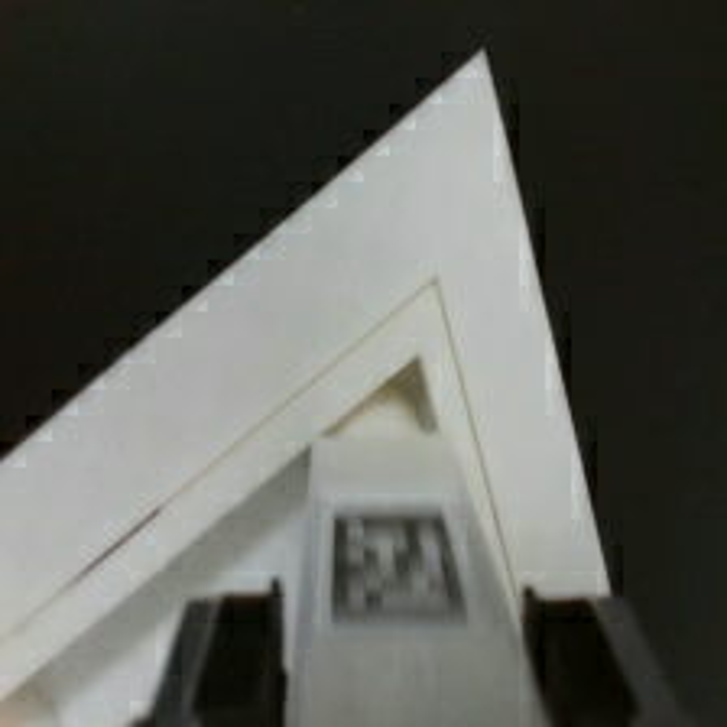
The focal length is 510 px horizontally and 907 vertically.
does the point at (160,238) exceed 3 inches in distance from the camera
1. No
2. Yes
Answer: 2. Yes
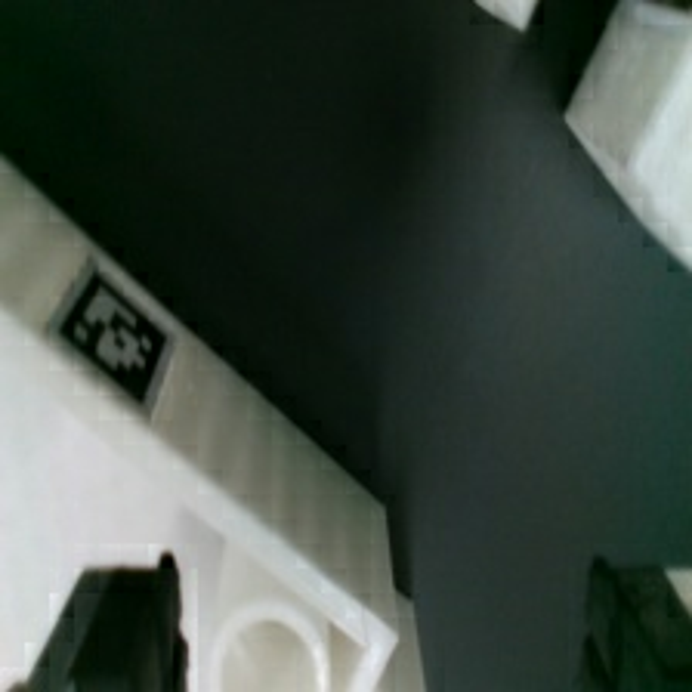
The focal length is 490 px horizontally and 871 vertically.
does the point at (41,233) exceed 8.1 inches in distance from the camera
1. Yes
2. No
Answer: 2. No
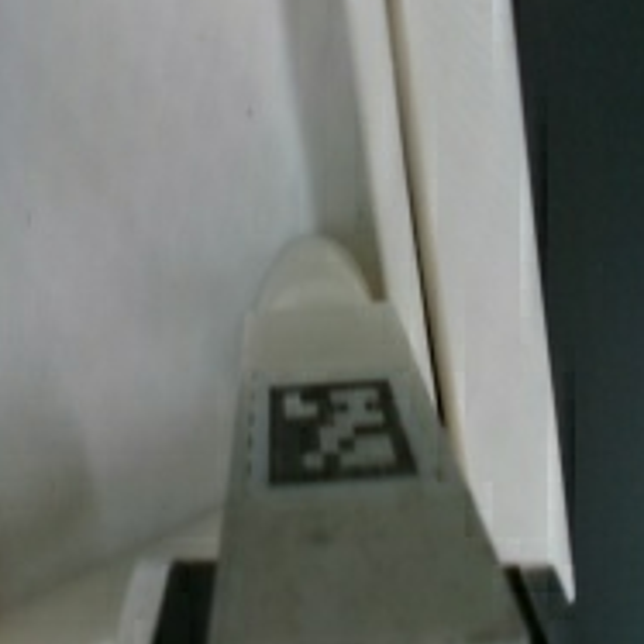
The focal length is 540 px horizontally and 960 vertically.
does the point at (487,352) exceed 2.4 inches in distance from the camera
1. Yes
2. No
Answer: 1. Yes
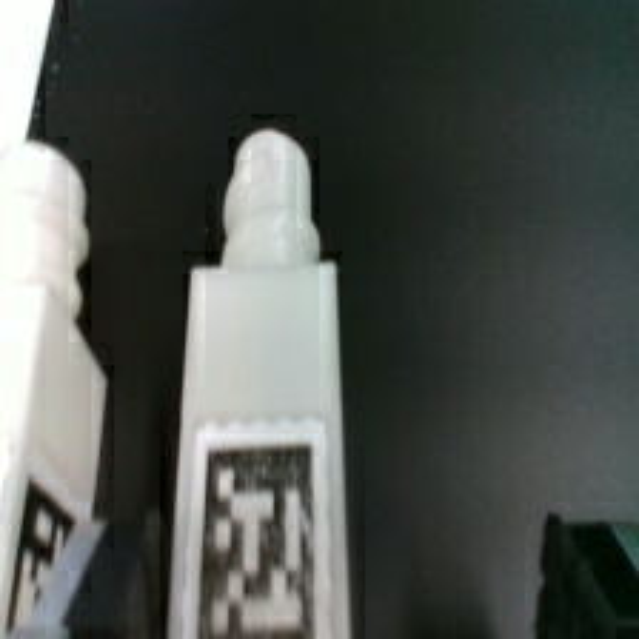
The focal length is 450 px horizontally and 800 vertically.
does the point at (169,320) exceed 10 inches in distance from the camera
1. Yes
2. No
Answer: 2. No
